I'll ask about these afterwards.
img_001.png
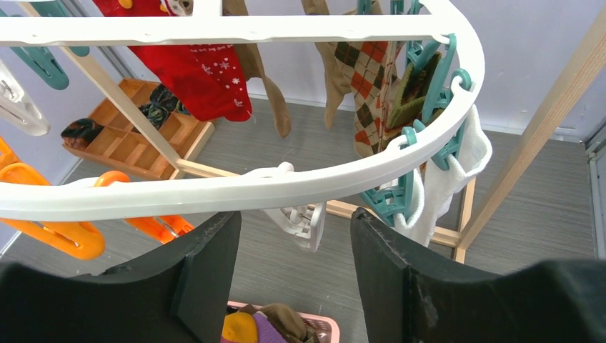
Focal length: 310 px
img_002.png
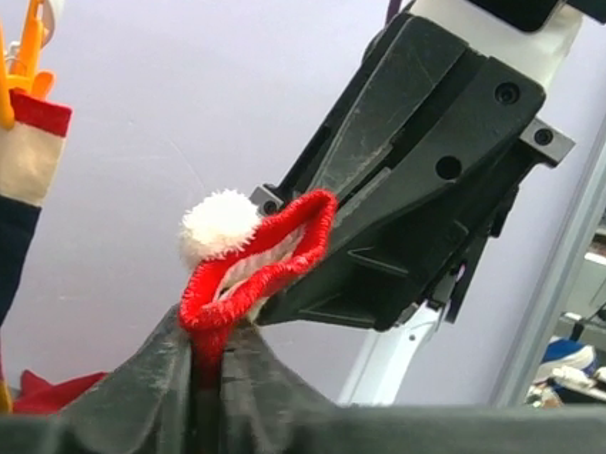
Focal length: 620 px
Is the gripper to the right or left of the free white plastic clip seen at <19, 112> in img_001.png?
Right
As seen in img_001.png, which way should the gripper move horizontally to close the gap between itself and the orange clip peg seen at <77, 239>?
Left
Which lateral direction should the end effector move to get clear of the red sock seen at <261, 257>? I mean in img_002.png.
Left
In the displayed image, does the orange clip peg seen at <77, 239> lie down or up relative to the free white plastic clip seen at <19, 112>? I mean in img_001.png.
Down
